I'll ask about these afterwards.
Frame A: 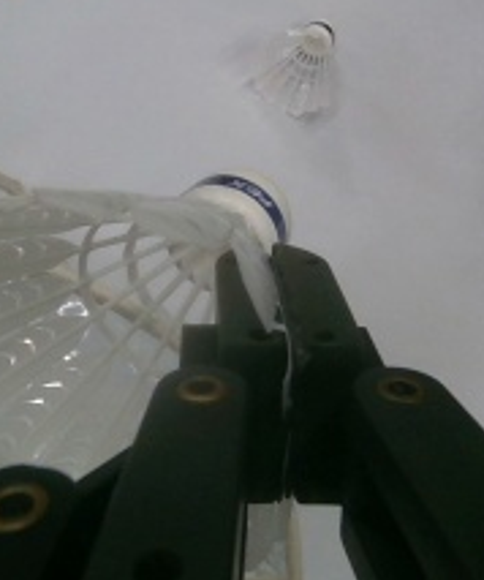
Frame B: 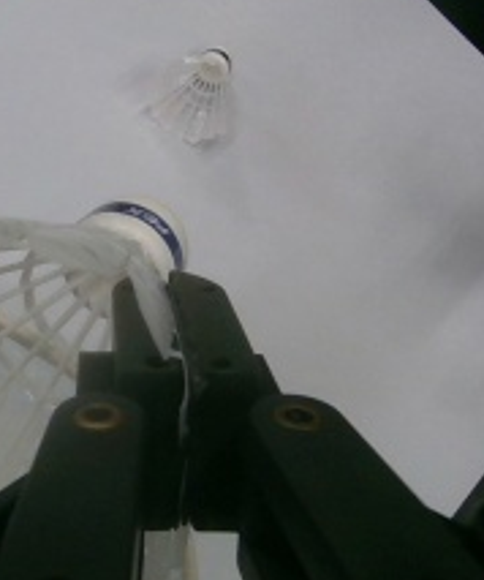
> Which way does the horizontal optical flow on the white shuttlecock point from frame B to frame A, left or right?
right
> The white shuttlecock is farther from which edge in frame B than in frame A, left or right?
right
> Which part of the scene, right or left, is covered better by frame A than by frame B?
left
